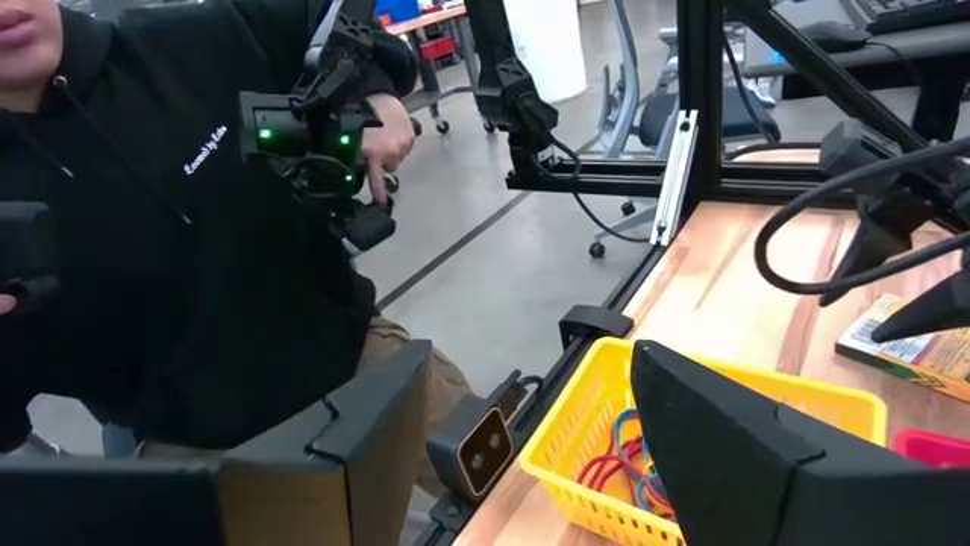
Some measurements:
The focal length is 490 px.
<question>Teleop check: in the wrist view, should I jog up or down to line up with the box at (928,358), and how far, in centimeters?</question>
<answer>Down 10.8 cm.</answer>
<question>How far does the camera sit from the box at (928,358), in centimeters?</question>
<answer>31.8 cm.</answer>
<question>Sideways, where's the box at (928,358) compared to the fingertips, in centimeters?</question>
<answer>Right 27.9 cm.</answer>
